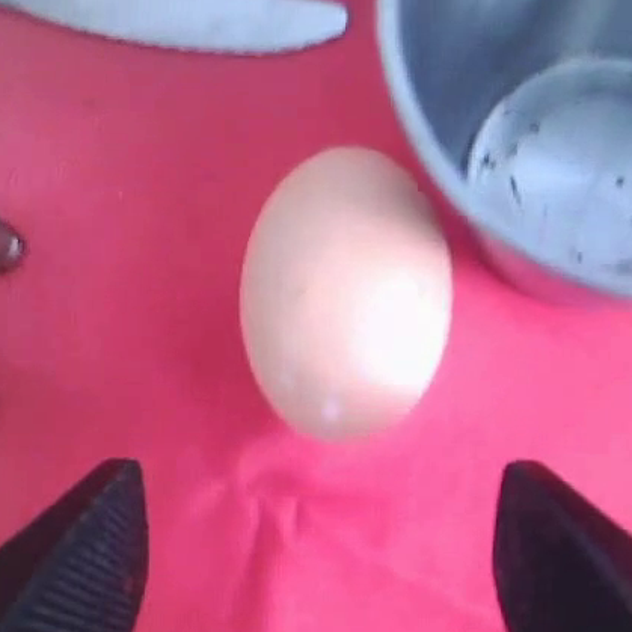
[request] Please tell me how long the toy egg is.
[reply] 5.7 cm.
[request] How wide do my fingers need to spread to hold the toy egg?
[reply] 4.1 cm.
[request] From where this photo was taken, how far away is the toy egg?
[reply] 13.3 cm.
